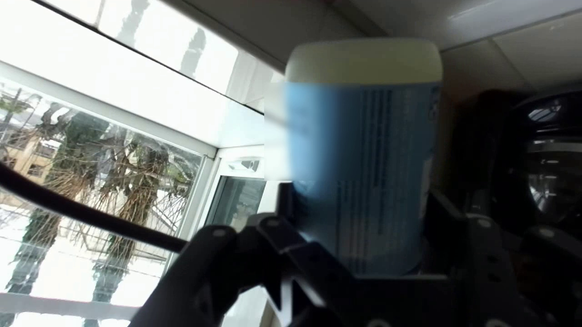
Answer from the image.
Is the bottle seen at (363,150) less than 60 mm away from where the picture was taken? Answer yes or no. no
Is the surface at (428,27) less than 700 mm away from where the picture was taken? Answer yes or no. yes
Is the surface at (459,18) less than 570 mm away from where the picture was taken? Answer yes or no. yes
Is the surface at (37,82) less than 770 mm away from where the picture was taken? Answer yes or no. yes
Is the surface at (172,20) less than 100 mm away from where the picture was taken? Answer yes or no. no
